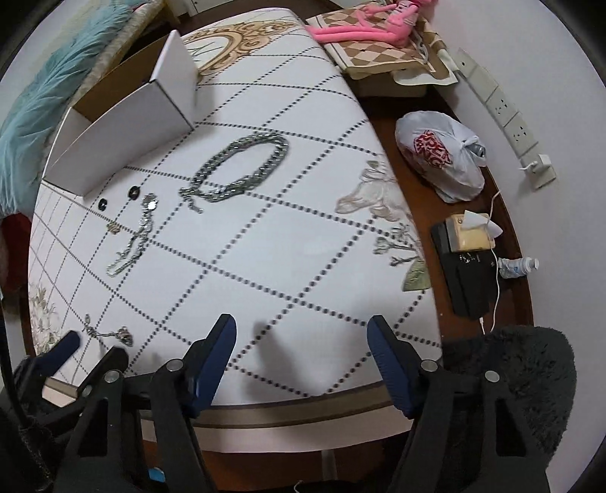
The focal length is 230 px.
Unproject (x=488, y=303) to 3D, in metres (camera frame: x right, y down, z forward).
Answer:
(0.518, 0.126, 0.485)

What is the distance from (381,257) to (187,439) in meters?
0.134

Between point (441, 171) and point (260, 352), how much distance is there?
55.4 centimetres

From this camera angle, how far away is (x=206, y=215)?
156 millimetres

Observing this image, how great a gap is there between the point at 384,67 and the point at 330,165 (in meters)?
0.548

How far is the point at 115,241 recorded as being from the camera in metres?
0.164

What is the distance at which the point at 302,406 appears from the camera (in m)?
0.130

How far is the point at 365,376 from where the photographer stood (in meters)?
0.129

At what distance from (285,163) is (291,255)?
67 millimetres

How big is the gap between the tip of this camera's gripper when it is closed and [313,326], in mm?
12

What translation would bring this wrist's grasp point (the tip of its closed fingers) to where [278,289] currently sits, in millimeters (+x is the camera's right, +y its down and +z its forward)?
(-15, -17, 14)

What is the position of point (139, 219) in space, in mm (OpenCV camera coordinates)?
(-139, -33, 164)

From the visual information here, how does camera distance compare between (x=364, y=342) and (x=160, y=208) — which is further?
(x=160, y=208)

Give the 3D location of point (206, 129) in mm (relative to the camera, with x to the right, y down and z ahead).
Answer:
(-83, -113, 171)

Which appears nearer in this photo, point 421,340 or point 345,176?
point 421,340

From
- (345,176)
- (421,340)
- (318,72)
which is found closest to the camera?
(421,340)

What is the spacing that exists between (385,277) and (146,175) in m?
0.216

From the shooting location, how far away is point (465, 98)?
0.439 metres

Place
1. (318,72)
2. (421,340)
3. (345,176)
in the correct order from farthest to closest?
(318,72) → (345,176) → (421,340)

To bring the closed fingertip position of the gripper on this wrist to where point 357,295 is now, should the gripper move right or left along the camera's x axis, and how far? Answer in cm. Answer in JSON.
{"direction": "right", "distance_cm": 3.3}

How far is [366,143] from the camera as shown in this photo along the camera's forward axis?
0.500 feet

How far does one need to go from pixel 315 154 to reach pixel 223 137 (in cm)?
7.9

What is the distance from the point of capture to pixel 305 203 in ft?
0.493

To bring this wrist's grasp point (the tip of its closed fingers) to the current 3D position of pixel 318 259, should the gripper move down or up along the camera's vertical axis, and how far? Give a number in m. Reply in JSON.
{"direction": "up", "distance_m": 0.035}

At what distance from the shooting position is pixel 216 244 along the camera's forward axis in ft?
0.499

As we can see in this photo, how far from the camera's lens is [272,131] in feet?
0.533

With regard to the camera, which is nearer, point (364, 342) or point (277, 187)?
point (364, 342)
